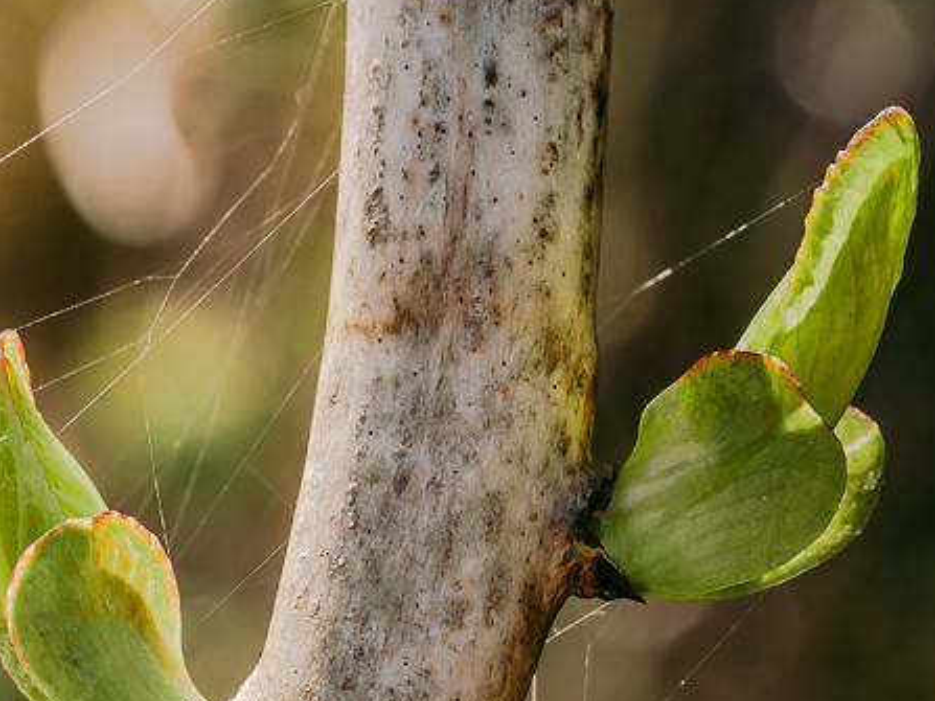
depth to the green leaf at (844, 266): 8.0 cm
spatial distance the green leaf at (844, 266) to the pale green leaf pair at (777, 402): 0.6 cm
